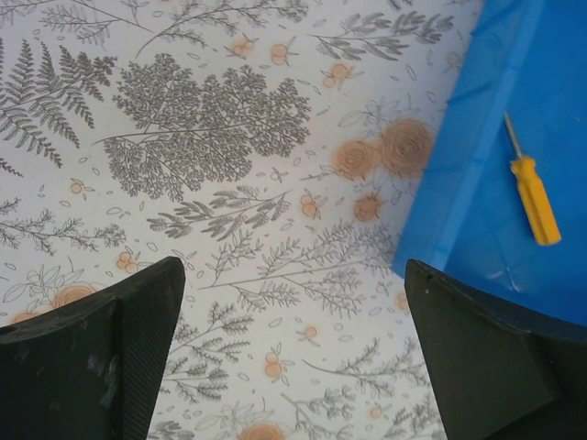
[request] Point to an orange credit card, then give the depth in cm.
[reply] I don't see an orange credit card.
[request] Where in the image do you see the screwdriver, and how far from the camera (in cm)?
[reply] (534, 194), 27.0 centimetres
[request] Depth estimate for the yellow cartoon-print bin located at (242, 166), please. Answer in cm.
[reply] No yellow cartoon-print bin in view, so I can't say.
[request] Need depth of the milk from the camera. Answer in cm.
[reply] No milk in view, so I can't say.
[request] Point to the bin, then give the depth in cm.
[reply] (477, 174), 20.3 centimetres
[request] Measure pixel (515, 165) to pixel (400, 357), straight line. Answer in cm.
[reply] Roughly 17.7 centimetres
